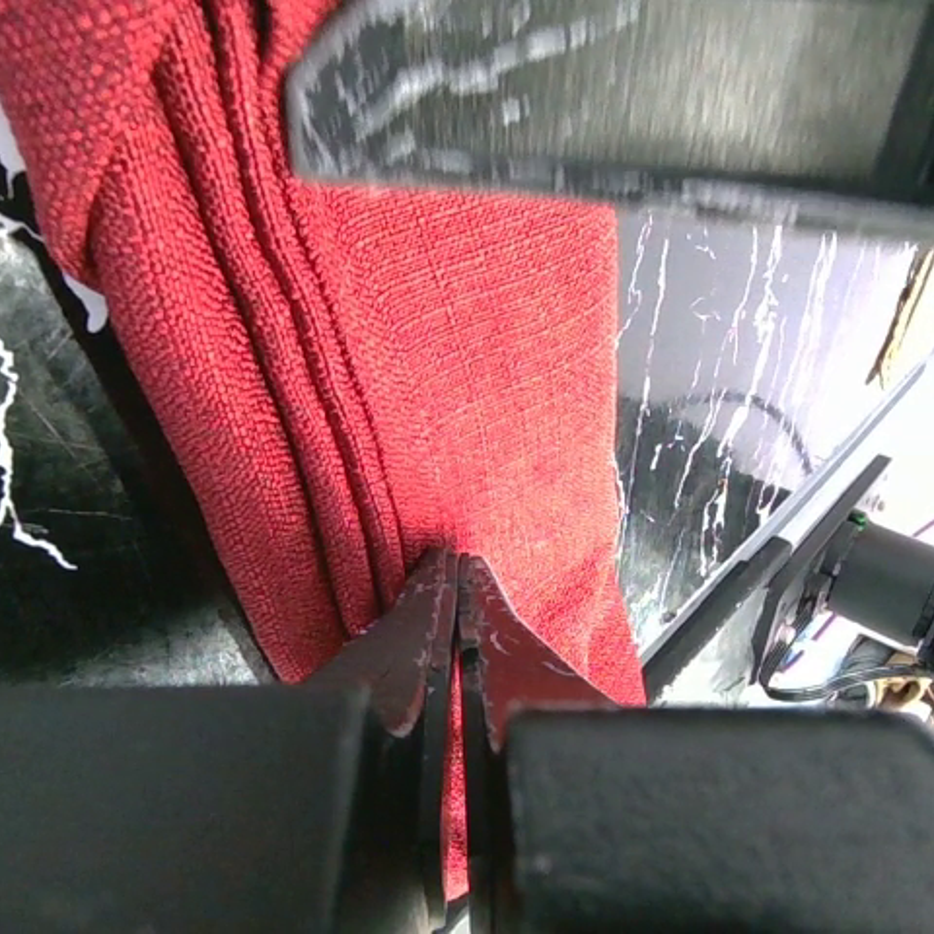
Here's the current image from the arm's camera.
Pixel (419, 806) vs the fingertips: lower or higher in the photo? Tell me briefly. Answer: In the photo, pixel (419, 806) appears lower than the fingertips.
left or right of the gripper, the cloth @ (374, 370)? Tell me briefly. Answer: My answer: left.
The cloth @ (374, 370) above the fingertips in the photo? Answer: Yes.
